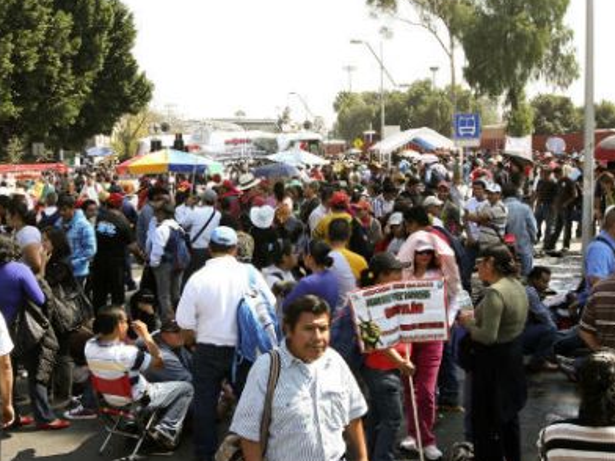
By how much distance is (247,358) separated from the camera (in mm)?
6522

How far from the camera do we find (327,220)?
9185 mm

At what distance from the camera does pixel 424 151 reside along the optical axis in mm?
41916

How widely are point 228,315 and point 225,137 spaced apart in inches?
1105

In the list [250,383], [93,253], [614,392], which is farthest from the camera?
[93,253]

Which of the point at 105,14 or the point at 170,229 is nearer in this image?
the point at 170,229

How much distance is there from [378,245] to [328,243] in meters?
3.27

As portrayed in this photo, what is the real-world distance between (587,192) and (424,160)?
17.1 meters

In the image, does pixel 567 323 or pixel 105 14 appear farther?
pixel 105 14

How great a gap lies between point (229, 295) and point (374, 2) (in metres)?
43.8

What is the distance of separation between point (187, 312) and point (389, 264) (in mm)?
1485

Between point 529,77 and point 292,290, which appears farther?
point 529,77

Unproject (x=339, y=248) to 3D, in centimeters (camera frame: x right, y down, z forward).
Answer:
(27, 15, 764)

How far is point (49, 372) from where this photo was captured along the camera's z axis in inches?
309

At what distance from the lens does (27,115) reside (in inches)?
1664

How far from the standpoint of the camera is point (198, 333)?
6.56 m

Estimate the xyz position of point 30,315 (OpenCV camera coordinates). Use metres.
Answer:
(-2.30, 0.71, 7.65)

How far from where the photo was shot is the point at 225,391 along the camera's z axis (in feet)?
26.1

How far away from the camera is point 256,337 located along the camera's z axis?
21.2ft

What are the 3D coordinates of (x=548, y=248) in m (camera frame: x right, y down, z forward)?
(4.88, 0.36, 18.34)

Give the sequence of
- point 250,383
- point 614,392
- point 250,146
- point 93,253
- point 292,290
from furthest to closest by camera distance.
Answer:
point 250,146 → point 93,253 → point 292,290 → point 250,383 → point 614,392

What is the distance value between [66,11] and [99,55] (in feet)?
8.51

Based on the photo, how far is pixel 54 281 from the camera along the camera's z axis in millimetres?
8698
